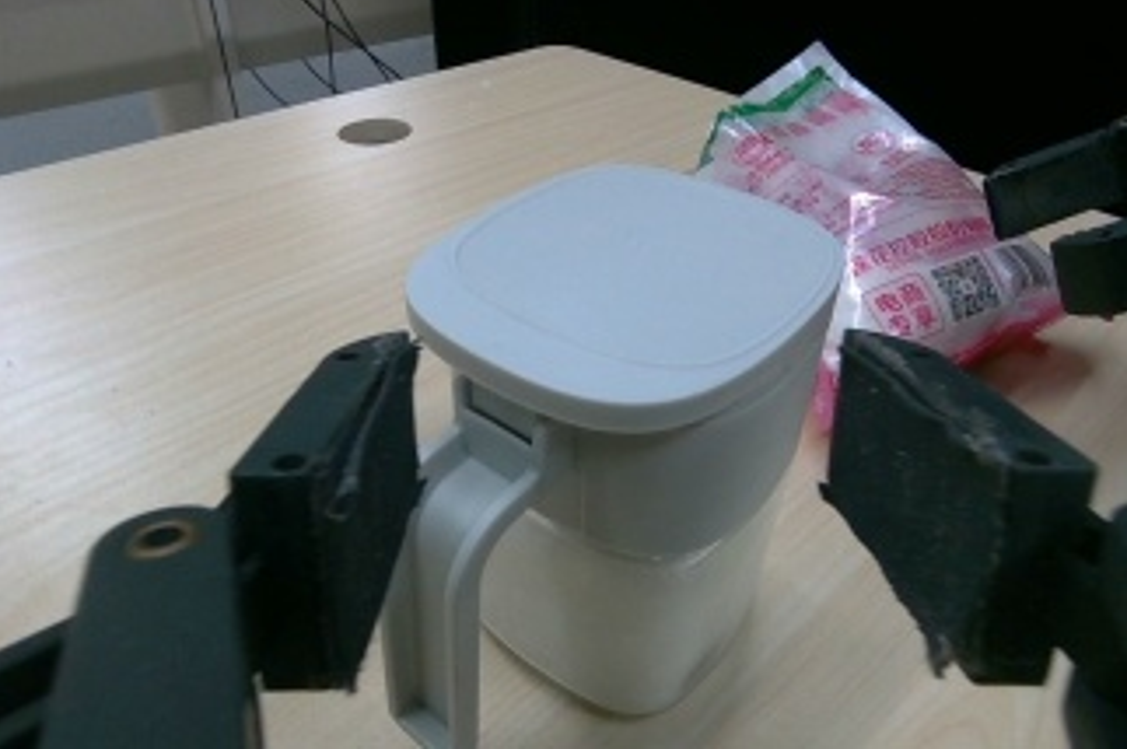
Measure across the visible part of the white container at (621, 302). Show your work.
Real size ≈ 13.3 cm
Edges: (597, 700), (631, 166)
Size in the image = √((631 - 597)² + (700 - 166)²) = 535 px
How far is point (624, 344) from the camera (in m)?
0.13
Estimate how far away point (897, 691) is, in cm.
20.2
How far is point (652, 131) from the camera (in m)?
0.52
